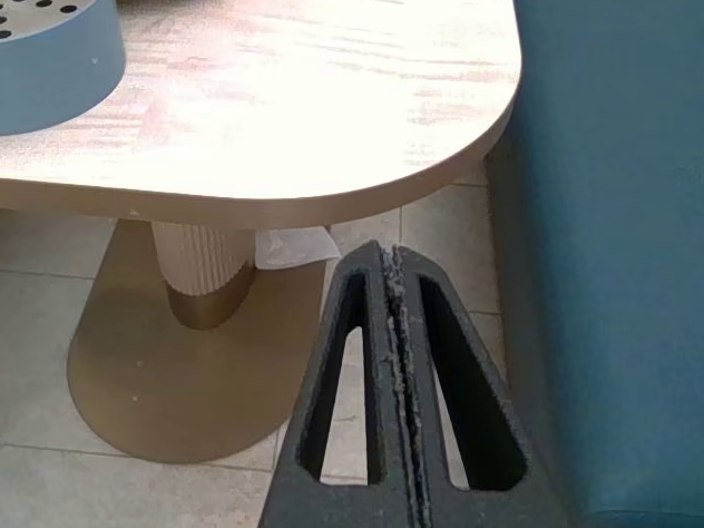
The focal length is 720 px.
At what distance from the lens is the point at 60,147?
1.139 ft

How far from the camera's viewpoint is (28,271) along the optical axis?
1193 mm

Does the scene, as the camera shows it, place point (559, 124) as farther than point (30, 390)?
No

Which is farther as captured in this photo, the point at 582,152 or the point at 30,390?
the point at 30,390

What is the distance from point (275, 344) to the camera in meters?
1.14

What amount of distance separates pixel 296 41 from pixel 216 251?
26.84 inches

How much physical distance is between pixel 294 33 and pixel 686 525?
19.24 inches

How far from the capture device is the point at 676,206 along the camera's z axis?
78.1 centimetres

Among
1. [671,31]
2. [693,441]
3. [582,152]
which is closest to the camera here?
[693,441]

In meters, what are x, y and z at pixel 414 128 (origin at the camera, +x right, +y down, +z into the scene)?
(0.030, -0.068, 0.370)

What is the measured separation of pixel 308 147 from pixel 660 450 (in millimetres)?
411

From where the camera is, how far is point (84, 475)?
96.3 cm

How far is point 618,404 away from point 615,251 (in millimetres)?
186

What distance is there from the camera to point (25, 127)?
13.85 inches

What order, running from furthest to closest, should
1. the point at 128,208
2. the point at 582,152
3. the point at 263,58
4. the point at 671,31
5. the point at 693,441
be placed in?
1. the point at 671,31
2. the point at 582,152
3. the point at 693,441
4. the point at 263,58
5. the point at 128,208

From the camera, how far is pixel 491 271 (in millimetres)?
1260

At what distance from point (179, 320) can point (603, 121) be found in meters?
0.69

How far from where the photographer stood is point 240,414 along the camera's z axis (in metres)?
1.05

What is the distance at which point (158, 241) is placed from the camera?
3.418 feet

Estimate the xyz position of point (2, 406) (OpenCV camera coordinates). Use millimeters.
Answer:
(-517, 208, 1019)

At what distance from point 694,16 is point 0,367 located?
3.718 ft

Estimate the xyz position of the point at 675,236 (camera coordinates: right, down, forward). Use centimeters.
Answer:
(32.8, -2.7, 75.0)

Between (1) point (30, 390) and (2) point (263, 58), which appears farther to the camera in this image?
(1) point (30, 390)
